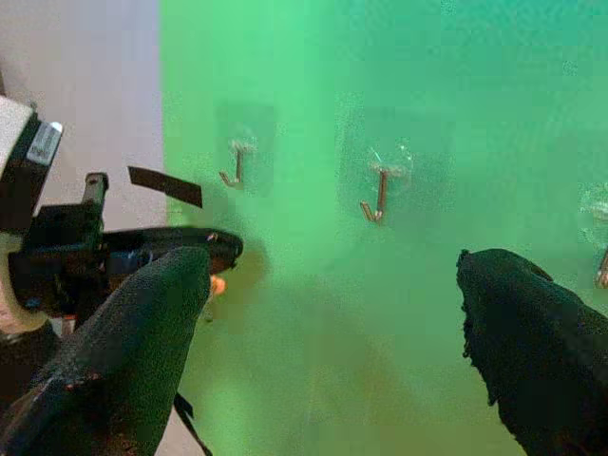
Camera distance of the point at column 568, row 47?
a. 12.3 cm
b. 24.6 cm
a. 12.3 cm

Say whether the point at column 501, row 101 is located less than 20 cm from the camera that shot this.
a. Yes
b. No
a. Yes

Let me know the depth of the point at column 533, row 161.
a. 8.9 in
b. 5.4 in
b. 5.4 in

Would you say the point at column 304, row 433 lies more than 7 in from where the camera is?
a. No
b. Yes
b. Yes

